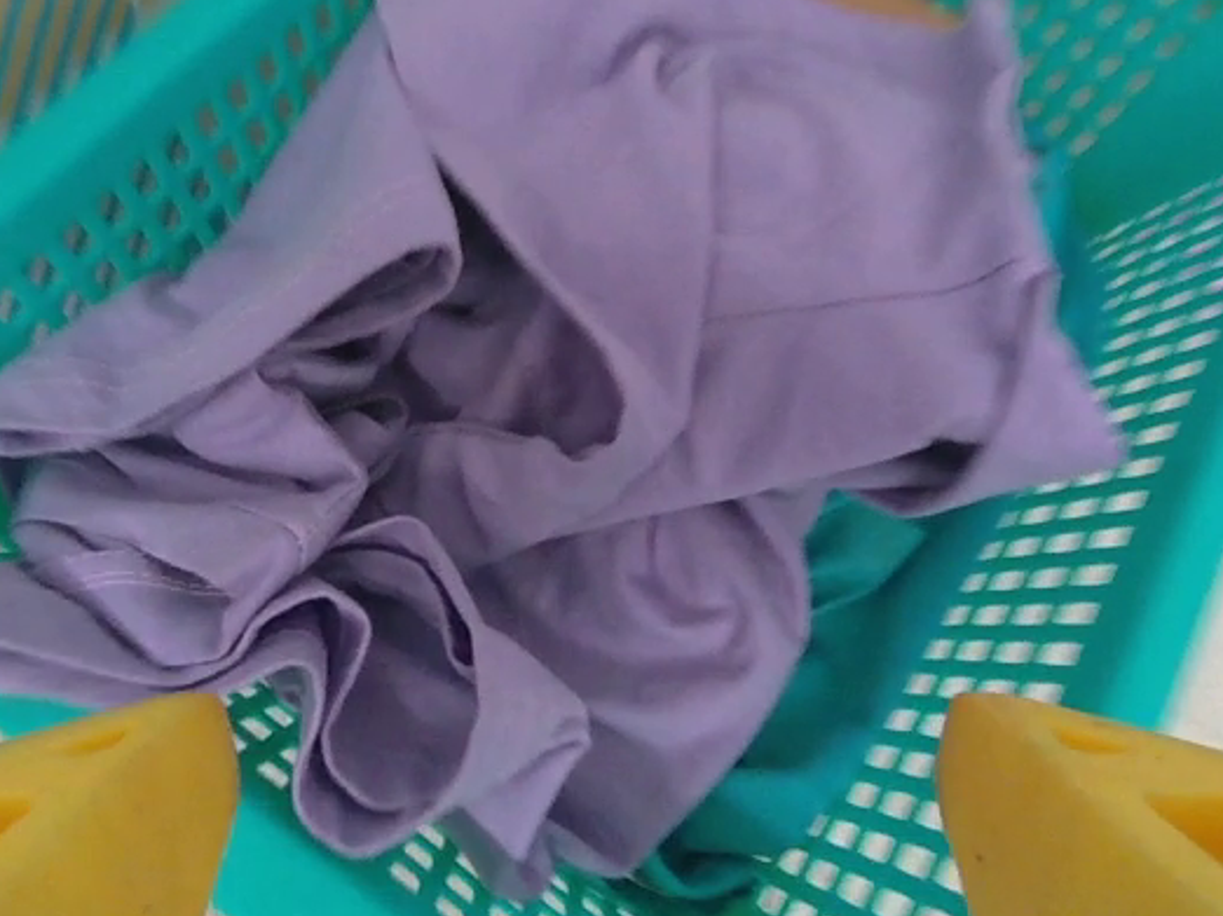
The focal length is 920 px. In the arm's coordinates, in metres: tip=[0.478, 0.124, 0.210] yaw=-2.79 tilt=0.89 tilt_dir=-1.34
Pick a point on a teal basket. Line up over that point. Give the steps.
Teal basket: at (1170, 137)
Going straight down, the gripper lands at: (516, 775)
Error right in the image: about 0.209 m
Error up in the image: about 0.192 m
Image right, in the arm's axes = (cos(yaw), sin(yaw)) = (cos(-2.79), sin(-2.79)) = (-0.939, -0.344)
Image up, in the arm's axes = (-sin(yaw), cos(yaw)) = (0.344, -0.939)
Move = error right * image right + error up * image up = 0.209 * (-0.939, -0.344) + 0.192 * (0.344, -0.939) = (-0.130, -0.252) m
New position = tip + move = (0.478, 0.124) + (-0.130, -0.252) = (0.348, -0.128) m
Length of the move = sqrt((-0.130)^2 + (-0.252)^2) = 0.284 m
Lined up before moving (within 0.02 m)? 0.284 >= 0.02, so no
